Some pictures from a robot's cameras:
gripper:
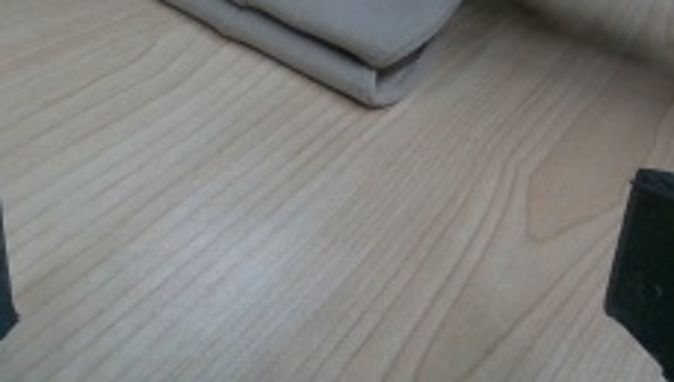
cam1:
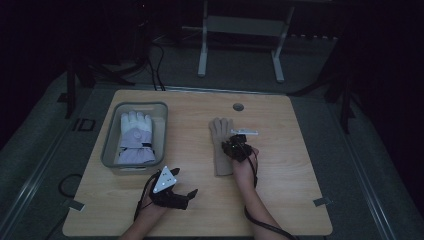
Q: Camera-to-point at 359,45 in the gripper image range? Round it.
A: 20 centimetres
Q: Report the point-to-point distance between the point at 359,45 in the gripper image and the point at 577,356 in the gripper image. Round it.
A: 11 centimetres
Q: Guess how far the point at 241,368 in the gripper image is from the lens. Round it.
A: 13 centimetres
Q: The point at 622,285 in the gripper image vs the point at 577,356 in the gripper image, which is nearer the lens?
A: The point at 622,285 in the gripper image
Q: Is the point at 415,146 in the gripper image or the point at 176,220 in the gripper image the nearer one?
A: The point at 176,220 in the gripper image
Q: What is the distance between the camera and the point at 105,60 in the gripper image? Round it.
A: 20 centimetres
